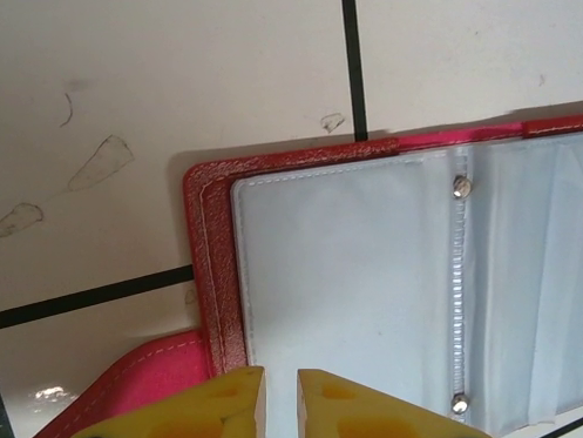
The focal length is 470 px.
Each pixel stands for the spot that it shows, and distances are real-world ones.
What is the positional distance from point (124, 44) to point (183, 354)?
73mm

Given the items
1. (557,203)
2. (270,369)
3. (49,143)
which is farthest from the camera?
(557,203)

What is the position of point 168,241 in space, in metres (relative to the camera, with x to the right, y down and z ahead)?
(-0.029, 0.005, 0.109)

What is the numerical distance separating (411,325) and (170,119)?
8.6cm

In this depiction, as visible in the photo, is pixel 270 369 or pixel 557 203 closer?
pixel 270 369

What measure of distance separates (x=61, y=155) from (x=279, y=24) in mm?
58

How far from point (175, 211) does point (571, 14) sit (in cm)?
13.2

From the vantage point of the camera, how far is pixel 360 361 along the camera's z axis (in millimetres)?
128

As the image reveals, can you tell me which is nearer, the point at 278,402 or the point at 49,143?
the point at 49,143

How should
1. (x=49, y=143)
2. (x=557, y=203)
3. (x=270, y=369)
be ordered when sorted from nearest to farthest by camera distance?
(x=49, y=143), (x=270, y=369), (x=557, y=203)

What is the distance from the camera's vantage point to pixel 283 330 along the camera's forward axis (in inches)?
4.64

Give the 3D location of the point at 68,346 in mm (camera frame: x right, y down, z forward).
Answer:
(-52, 30, 105)

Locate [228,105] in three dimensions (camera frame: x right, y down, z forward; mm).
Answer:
(-15, -27, 109)

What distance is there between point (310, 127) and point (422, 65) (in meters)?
0.04

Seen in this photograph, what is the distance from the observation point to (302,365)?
12.2 cm

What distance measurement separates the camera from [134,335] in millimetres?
111

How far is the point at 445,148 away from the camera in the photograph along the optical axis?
128 millimetres

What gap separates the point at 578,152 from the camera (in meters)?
0.14

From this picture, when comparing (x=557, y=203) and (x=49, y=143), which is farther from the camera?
(x=557, y=203)

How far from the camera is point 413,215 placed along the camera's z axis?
0.13 meters

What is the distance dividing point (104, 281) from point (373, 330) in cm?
7.1

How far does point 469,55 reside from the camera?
0.433 ft

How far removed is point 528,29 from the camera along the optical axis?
0.14 meters
